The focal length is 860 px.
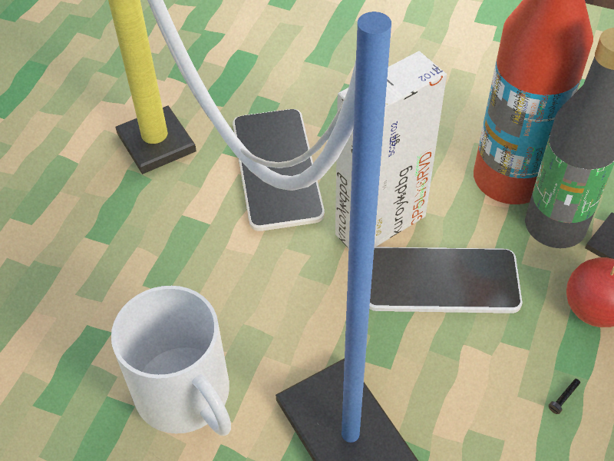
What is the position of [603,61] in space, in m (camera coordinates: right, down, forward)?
(0.230, -0.131, 0.669)

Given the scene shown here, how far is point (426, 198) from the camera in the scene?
831 millimetres

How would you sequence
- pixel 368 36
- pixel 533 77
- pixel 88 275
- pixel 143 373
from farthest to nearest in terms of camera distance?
pixel 88 275, pixel 533 77, pixel 143 373, pixel 368 36

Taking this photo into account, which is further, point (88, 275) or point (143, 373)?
point (88, 275)

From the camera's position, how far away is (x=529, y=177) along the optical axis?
832mm

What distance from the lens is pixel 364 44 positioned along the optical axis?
37.1cm

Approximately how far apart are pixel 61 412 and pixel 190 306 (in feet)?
0.49

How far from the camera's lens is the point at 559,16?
2.288ft

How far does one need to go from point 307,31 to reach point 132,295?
0.41m

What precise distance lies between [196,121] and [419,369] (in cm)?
37.5

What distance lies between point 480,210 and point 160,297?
1.118 ft

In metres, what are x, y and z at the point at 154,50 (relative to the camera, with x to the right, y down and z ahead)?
(-0.179, -0.211, 1.013)

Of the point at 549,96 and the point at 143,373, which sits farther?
the point at 549,96

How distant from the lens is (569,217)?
2.600ft

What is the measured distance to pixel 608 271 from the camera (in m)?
0.74

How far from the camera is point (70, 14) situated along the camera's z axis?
3.462 ft

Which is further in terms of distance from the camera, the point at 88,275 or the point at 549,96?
the point at 88,275

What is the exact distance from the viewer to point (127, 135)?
91.0 centimetres

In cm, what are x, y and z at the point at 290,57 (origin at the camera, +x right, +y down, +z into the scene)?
(-1.9, -20.1, 100.2)

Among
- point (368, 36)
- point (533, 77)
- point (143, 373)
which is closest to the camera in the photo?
point (368, 36)

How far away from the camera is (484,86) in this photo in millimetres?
968

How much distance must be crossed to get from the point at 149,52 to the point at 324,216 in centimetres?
23.0

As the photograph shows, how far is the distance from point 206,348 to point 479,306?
0.25m
